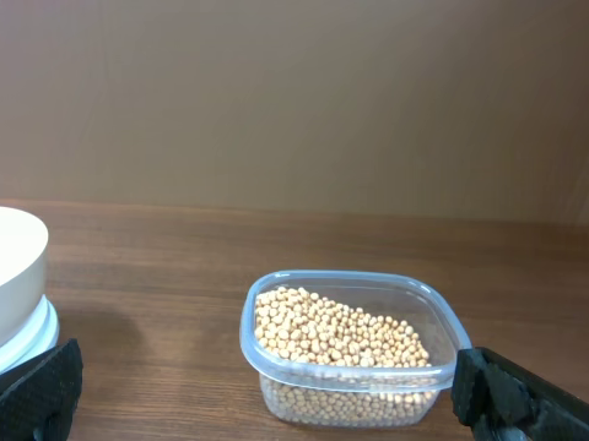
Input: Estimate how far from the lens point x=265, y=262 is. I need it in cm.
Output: approx. 49.2 cm
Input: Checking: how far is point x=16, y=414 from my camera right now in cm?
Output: approx. 6.9 cm
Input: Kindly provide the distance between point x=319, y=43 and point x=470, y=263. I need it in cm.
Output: approx. 35.5 cm
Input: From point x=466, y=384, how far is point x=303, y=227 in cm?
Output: approx. 49.5 cm
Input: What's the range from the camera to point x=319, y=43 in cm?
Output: approx. 53.6 cm
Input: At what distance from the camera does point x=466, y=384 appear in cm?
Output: approx. 9.6 cm
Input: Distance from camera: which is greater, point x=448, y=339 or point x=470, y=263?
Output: point x=470, y=263
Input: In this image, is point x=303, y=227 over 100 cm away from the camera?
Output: no
